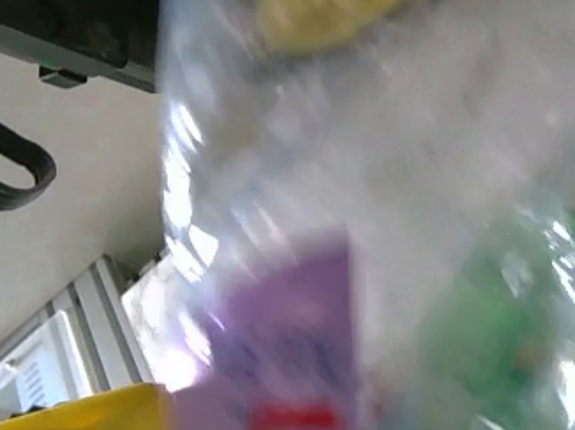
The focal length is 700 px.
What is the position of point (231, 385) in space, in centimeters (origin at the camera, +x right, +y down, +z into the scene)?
(-0.6, 1.9, 8.1)

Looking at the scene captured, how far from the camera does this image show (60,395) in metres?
0.694

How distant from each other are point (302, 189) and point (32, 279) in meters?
0.735

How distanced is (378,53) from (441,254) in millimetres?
24

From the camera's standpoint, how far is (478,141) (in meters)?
0.077

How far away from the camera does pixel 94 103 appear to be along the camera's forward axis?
26.86 inches

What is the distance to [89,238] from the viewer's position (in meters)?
0.765

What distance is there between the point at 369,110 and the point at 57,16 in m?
0.065

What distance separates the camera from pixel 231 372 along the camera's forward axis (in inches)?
3.17

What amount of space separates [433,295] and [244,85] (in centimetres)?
3.2

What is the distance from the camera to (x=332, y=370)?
78 mm

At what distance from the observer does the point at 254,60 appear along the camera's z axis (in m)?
0.081

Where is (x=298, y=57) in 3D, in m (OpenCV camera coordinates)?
(0.001, -0.018, 0.079)

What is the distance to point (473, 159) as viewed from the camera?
7.7cm

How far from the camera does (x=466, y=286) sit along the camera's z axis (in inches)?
3.08

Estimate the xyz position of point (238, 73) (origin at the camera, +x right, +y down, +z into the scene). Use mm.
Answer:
(-5, -17, 81)

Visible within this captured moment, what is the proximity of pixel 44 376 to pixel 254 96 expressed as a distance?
0.701 meters
